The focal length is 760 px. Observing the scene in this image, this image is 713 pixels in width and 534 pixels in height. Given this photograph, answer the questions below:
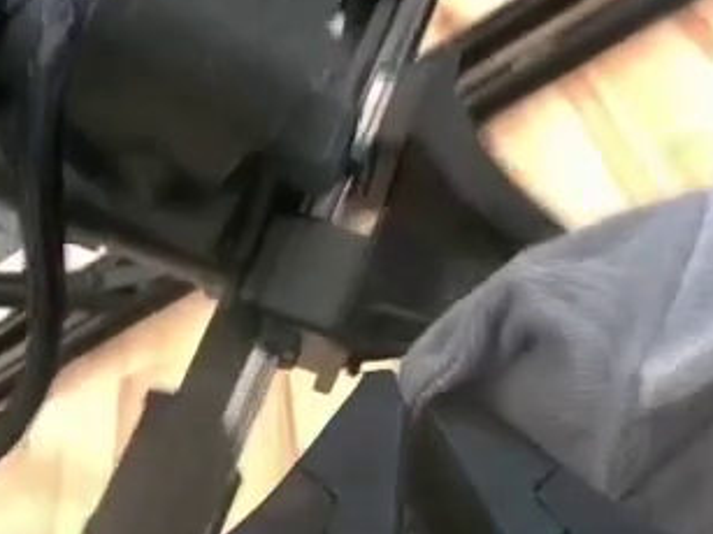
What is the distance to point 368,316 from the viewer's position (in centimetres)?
15.5

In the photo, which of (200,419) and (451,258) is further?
(451,258)

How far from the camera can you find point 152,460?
0.136 meters

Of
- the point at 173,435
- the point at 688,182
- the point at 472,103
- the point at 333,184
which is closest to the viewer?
the point at 173,435

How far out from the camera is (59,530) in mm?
477

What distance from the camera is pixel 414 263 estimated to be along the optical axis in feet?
0.540

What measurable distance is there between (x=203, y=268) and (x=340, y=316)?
1.28 inches

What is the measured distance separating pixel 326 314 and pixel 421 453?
0.062 m

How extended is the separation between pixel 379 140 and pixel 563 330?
0.081m

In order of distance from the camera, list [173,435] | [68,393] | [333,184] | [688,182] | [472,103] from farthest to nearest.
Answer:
[68,393] → [472,103] → [688,182] → [333,184] → [173,435]

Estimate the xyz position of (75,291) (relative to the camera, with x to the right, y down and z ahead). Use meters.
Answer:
(-0.197, 0.017, 0.520)

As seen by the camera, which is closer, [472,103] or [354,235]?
[354,235]

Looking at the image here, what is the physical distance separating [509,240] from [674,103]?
271 millimetres

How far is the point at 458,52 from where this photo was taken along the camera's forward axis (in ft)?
1.639

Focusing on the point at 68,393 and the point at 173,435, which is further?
the point at 68,393

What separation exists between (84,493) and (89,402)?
0.073m

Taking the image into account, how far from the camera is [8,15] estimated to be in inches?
6.15

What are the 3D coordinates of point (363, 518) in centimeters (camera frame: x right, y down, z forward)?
(0.1, 2.1, 6.4)

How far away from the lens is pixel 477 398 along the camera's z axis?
0.095 m

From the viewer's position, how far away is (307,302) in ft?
0.491

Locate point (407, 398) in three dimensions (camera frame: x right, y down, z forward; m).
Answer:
(0.006, 0.017, 0.096)

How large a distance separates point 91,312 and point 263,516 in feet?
1.687

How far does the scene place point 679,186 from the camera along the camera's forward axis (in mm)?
369
